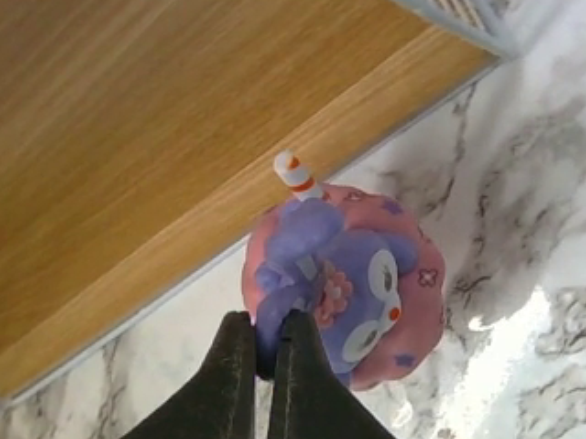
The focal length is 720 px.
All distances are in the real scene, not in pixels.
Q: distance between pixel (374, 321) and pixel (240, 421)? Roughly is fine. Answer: Roughly 8 centimeters
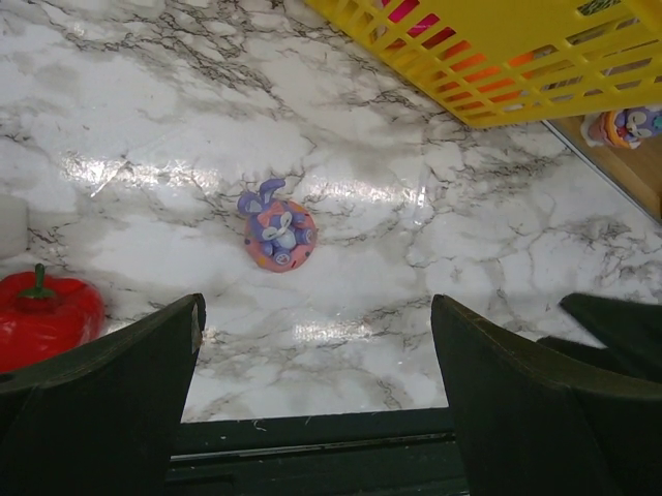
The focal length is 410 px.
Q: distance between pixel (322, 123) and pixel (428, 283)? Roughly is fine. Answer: Roughly 19 centimeters
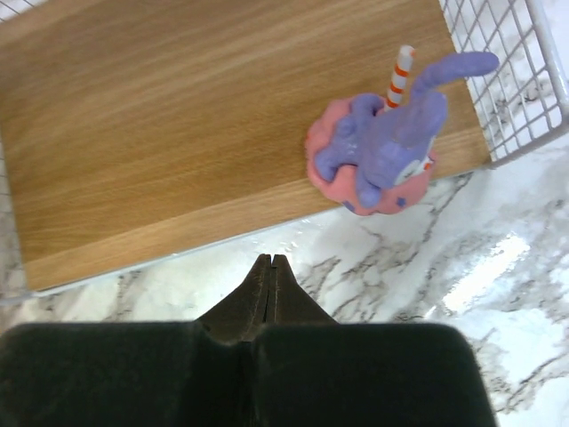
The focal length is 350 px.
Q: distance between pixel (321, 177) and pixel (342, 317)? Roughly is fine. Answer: Roughly 8 centimeters
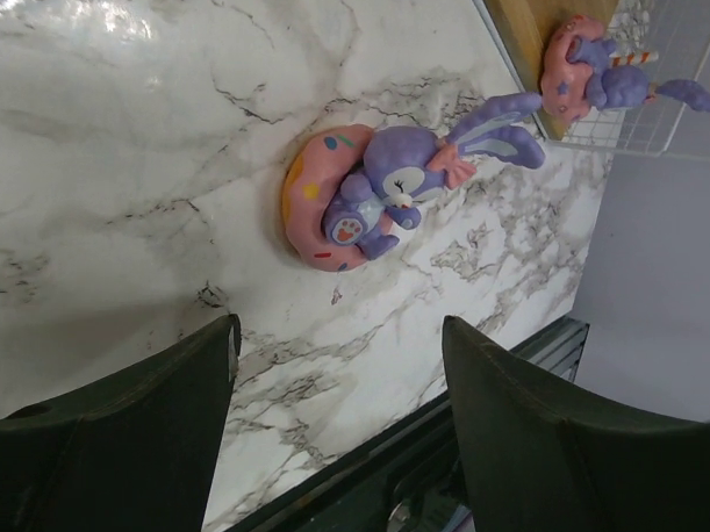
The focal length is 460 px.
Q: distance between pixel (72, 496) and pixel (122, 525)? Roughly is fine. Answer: Roughly 2 centimeters
